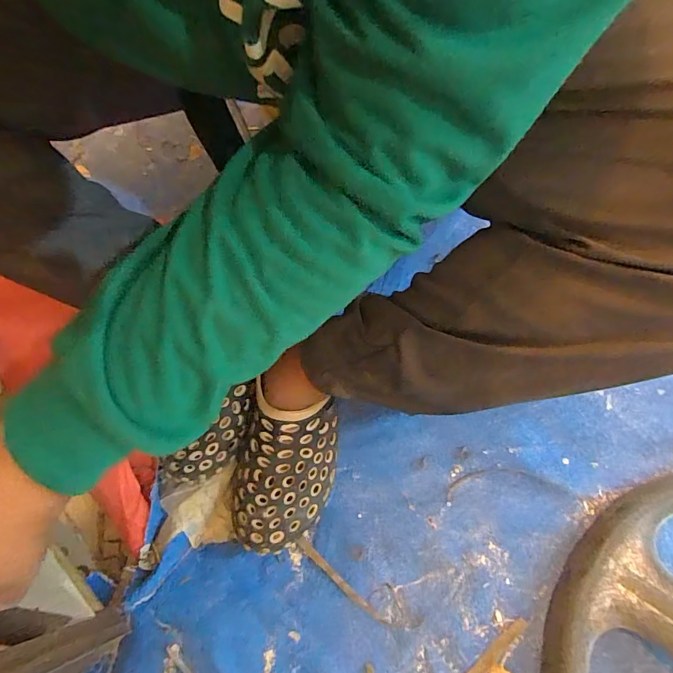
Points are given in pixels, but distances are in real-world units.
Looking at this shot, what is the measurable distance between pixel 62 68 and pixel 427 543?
1.803ft

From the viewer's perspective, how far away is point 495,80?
170 mm

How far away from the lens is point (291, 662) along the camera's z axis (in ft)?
1.375

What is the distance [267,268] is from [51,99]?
296mm

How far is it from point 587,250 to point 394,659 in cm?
42.2

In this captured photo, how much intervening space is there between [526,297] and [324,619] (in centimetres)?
37.9

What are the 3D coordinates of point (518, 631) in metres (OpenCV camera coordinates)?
(0.186, 0.301, 0.424)

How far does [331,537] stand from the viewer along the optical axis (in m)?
0.469

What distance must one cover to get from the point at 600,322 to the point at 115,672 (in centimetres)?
53.1

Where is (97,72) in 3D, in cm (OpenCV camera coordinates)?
(-19.4, -21.4, 37.0)

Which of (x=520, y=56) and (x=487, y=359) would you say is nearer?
(x=520, y=56)

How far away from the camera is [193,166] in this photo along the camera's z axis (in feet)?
2.306

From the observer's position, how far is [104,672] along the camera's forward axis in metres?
0.424

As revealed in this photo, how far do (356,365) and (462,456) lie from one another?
7.77 inches

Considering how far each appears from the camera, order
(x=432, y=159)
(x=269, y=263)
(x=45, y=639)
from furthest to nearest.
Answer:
1. (x=45, y=639)
2. (x=269, y=263)
3. (x=432, y=159)

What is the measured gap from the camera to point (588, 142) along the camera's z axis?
234 mm

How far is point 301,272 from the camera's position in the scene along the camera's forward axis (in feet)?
0.718

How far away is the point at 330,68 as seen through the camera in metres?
0.176

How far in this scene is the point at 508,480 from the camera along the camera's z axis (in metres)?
0.486

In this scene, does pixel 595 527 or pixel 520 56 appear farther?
pixel 595 527

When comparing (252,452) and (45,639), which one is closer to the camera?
(45,639)

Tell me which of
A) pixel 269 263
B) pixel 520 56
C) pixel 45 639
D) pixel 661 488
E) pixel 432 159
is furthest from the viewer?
pixel 661 488

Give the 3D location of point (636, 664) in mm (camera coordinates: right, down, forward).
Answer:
(298, 326, 410)
